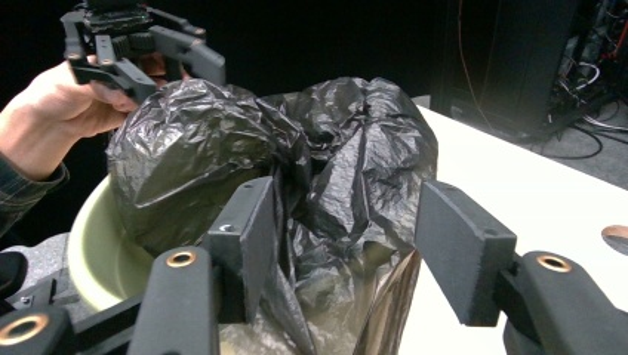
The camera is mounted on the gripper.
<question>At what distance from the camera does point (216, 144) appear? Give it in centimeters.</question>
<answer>17.3 cm</answer>
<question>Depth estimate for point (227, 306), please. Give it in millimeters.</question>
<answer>70 mm</answer>
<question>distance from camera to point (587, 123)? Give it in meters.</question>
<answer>1.663 m</answer>
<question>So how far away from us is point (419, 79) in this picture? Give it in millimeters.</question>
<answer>1587 mm</answer>
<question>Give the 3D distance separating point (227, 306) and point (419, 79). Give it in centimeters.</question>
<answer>169.1 cm</answer>
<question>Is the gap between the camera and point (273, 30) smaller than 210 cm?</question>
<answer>yes</answer>
